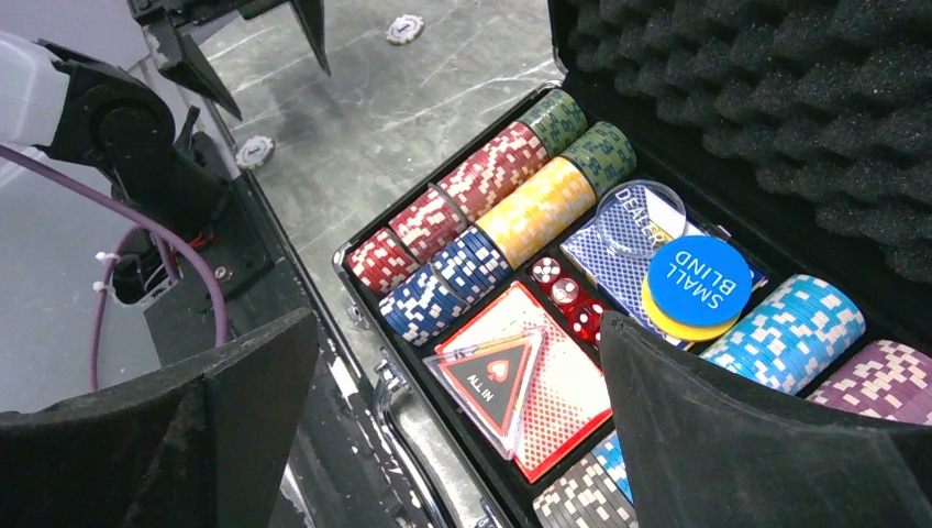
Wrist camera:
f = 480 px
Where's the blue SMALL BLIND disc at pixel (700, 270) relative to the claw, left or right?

Right

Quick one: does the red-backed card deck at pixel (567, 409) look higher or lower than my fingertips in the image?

Lower

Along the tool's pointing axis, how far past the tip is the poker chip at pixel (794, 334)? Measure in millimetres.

~32 millimetres

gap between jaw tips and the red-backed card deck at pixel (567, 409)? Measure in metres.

~0.126 metres

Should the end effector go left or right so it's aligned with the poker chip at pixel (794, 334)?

Right

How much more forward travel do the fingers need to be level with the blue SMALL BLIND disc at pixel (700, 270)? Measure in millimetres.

~75 millimetres

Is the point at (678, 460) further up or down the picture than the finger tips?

Down

